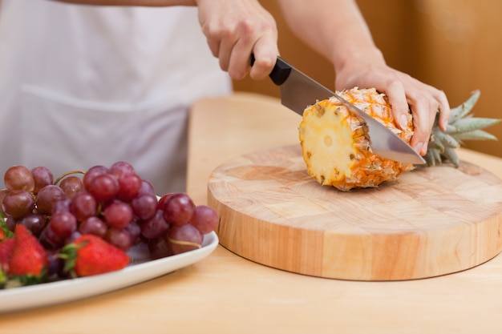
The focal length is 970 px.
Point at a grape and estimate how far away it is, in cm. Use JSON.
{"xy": [184, 239], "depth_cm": 74.0}
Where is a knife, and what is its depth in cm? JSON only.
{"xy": [315, 92], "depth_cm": 90.3}
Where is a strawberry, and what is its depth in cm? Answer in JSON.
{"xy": [93, 256], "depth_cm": 69.6}
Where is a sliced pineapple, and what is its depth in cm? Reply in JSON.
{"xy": [353, 145], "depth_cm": 85.5}
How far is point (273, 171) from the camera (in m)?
0.931
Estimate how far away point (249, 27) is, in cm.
89.5
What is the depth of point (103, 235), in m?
0.709
